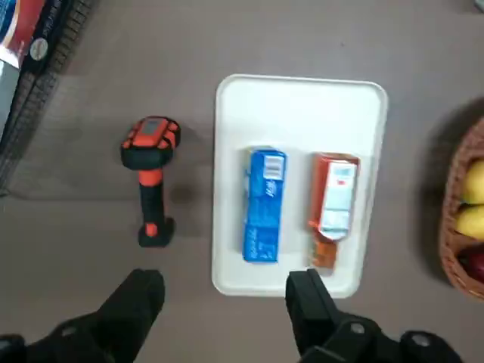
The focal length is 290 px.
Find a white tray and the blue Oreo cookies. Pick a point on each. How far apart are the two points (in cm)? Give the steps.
White tray: at (302, 113), depth ≈ 46.5 cm
Blue Oreo cookies: at (262, 204), depth ≈ 44.2 cm
Gap in the image plane ≈ 15.8 cm
Depth gap = 46.5 - 44.2 = 2.3 cm
Total distance = √(gap in the image plane² + depth gap²) = √(15.8² + 2.3²) = 16.0 cm
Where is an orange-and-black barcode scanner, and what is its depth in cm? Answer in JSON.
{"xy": [152, 177], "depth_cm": 40.4}
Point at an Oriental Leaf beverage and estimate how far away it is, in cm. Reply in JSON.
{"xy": [333, 208], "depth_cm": 44.0}
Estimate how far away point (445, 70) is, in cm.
45.3
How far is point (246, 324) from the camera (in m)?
0.56
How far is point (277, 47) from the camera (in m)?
0.44
